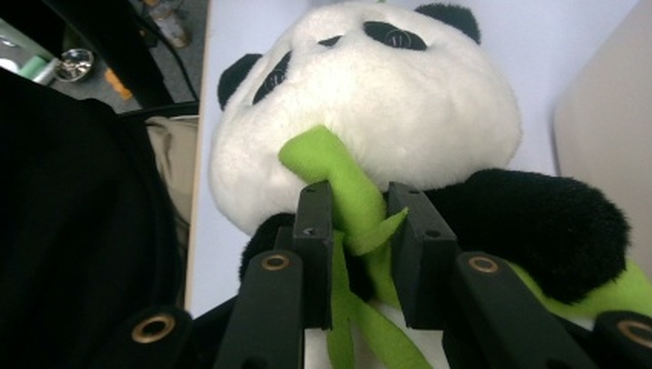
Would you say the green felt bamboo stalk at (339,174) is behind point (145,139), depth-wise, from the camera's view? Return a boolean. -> False
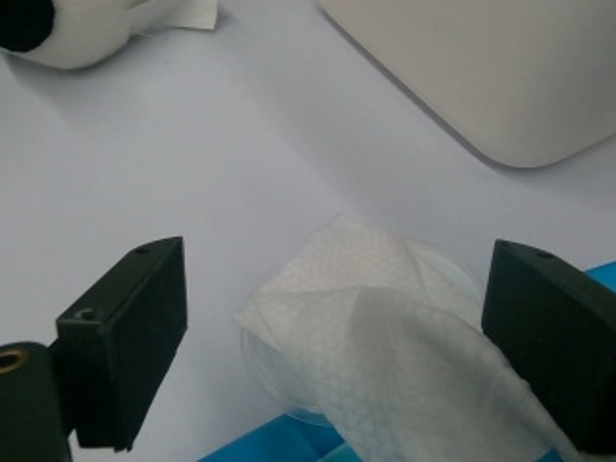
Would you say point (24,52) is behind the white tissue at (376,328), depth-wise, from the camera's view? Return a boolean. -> True
